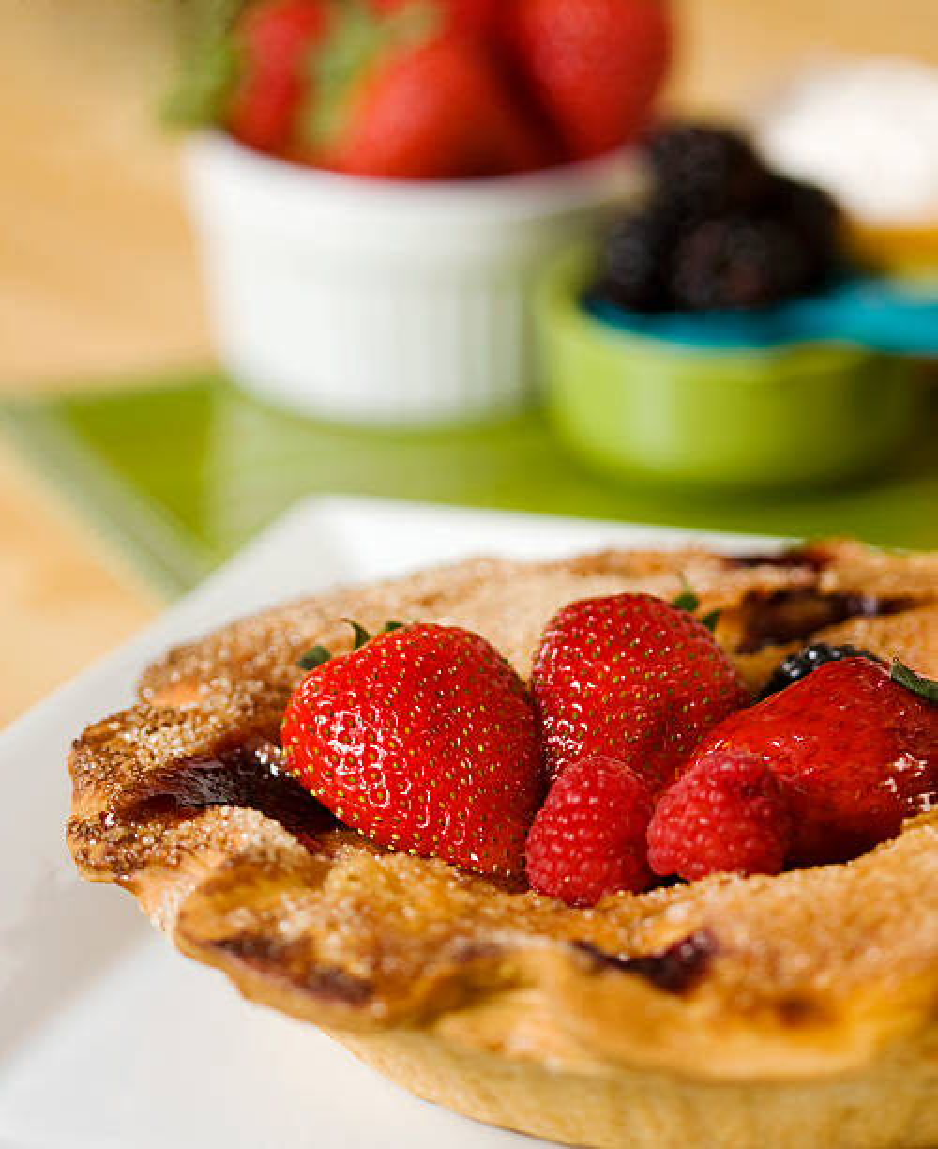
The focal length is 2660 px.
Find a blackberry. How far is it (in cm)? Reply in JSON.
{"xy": [740, 263], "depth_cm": 51.9}
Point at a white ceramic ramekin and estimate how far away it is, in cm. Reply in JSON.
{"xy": [385, 280], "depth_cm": 57.0}
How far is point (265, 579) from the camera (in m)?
0.457
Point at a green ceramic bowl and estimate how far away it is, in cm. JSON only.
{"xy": [713, 398], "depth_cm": 52.5}
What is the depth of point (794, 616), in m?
0.398
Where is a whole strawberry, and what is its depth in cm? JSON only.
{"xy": [423, 746], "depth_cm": 35.7}
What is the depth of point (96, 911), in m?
0.387
